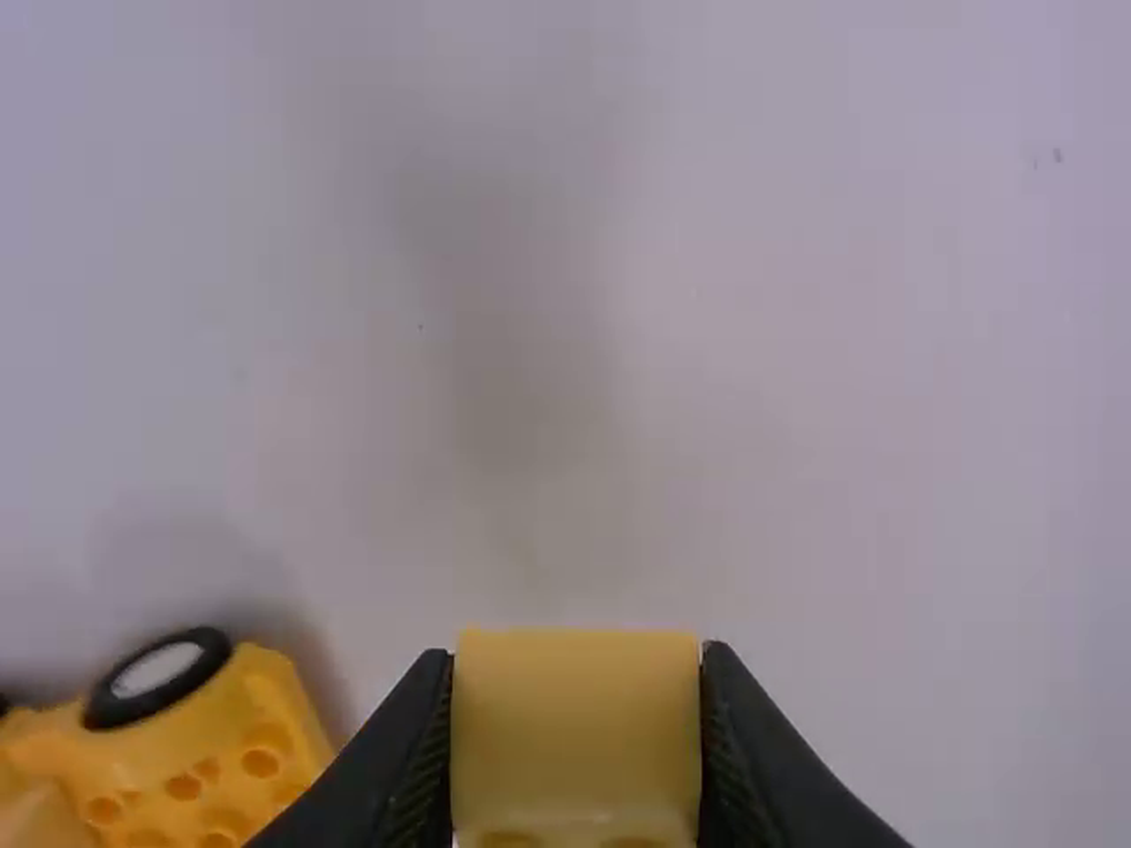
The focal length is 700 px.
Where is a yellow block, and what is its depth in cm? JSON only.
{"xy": [575, 725], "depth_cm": 8.5}
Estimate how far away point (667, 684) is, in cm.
8.7
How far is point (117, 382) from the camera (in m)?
0.14
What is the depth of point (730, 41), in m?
0.13
